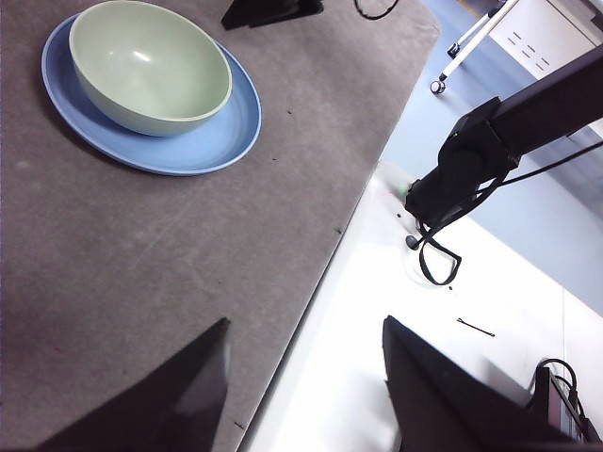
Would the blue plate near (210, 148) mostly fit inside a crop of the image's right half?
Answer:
No.
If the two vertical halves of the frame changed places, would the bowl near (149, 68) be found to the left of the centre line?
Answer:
No.
